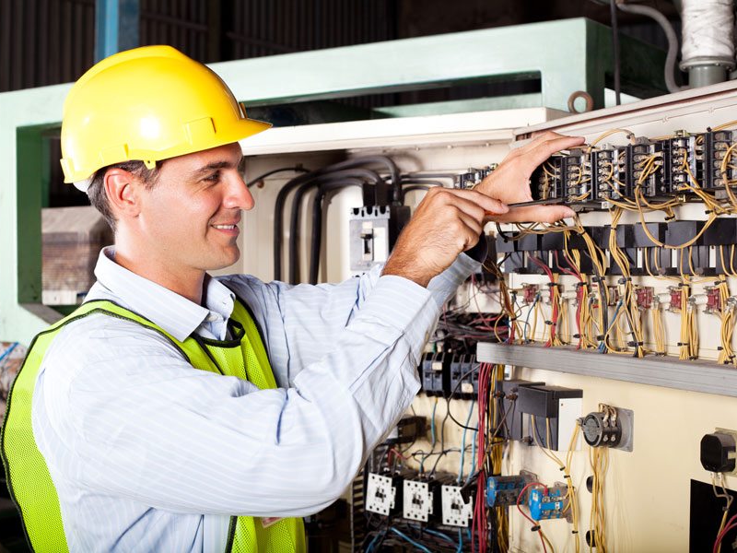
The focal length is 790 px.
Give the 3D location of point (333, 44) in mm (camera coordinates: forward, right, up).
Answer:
(8511, -384, 2506)

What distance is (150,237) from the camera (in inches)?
50.2

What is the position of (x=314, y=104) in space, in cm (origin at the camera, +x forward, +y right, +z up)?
(253, -17, 55)

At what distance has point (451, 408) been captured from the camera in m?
2.24

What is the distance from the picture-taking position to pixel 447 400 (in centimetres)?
220

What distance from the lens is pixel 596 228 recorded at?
1.48 metres

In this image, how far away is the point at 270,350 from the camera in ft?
5.12

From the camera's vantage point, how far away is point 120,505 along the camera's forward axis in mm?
1139

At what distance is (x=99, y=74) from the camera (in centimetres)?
130

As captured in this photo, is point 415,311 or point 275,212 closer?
point 415,311

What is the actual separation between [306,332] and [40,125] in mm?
1451

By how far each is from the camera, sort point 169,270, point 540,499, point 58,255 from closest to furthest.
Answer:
1. point 169,270
2. point 540,499
3. point 58,255

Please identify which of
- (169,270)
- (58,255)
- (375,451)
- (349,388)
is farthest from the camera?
(58,255)

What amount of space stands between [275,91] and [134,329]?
1.10 meters

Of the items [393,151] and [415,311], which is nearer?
[415,311]

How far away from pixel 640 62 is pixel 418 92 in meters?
6.81

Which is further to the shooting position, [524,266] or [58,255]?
[58,255]

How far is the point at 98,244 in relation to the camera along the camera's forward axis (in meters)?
2.88

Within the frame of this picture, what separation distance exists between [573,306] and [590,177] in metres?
0.31

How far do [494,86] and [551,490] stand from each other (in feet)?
25.1

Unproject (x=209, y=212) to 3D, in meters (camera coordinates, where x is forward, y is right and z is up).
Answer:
(1.24, -0.25, 0.10)

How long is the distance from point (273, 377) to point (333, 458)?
44 centimetres

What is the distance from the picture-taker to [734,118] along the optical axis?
1.30 m
